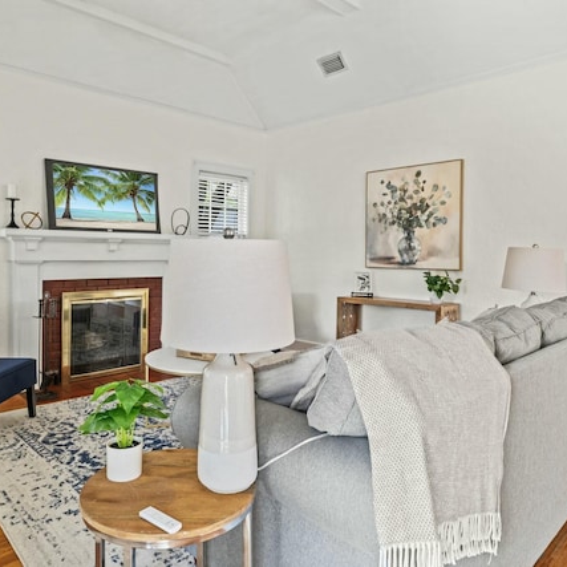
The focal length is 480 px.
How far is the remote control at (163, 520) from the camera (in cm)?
116.0
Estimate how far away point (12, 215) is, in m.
4.078
